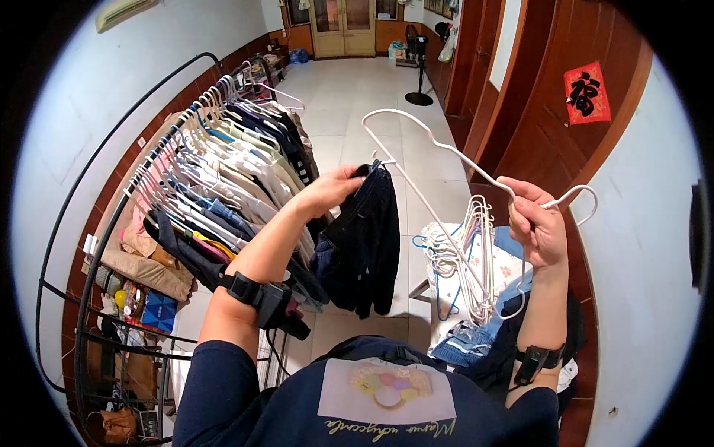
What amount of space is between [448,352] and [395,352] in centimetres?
29.7

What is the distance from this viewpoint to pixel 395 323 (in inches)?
55.07

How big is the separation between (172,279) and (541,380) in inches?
85.71

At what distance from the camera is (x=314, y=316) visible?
147.8 centimetres

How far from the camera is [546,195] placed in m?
0.214

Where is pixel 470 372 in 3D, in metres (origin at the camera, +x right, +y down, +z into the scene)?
(0.321, 0.388, 0.516)

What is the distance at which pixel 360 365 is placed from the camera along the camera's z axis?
0.849 ft

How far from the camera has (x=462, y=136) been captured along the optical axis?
6.528 ft

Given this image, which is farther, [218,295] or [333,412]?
[218,295]

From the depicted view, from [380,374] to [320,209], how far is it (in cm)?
25.0

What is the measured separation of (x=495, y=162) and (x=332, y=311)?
1.879 metres

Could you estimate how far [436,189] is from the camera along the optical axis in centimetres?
196.8

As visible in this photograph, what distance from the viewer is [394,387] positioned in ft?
0.724

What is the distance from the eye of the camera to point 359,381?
221 mm

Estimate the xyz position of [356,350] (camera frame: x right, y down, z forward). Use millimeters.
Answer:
(-4, 212, 393)

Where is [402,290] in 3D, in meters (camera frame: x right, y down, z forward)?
(0.292, 0.358, 1.484)

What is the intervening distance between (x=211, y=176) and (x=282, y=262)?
1.071ft

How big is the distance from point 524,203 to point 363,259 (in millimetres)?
316

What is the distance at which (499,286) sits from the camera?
715 mm
